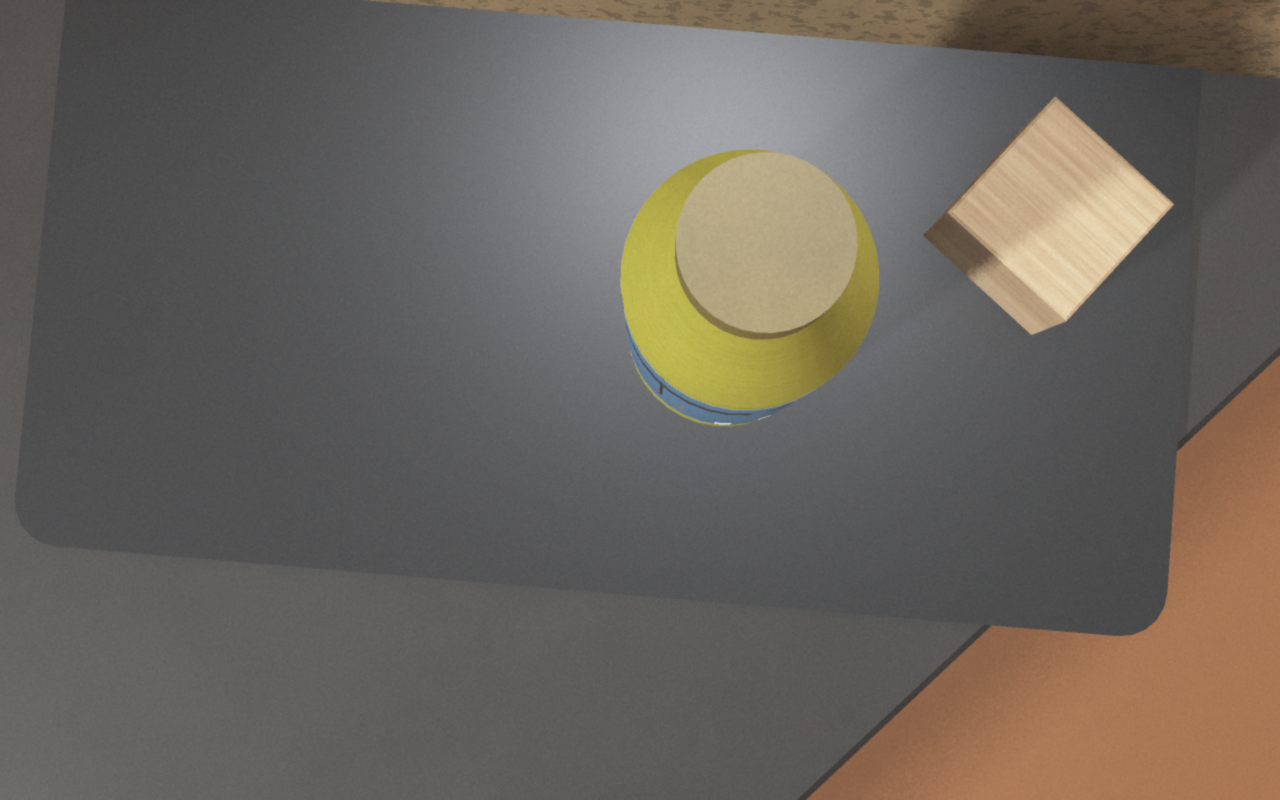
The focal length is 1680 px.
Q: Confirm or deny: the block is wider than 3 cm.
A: Yes
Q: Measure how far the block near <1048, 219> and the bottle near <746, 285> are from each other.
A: As the crow flies, the block near <1048, 219> to the bottle near <746, 285> is 14.3 cm.
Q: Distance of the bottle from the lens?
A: By my estimate, the bottle is 27.7 cm from the camera.
